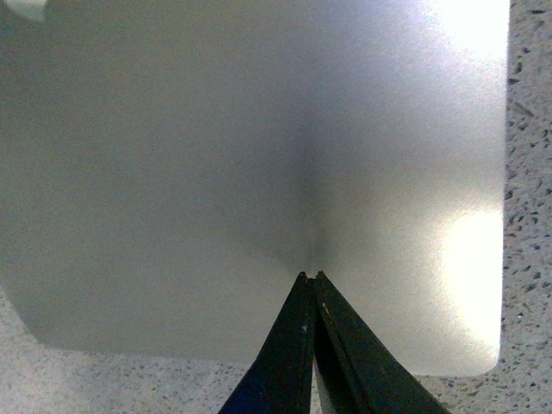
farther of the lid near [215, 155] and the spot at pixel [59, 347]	the spot at pixel [59, 347]
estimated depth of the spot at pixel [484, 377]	119 mm
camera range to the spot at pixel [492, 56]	79 mm
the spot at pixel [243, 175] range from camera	108 mm
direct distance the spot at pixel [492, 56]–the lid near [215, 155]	77 mm
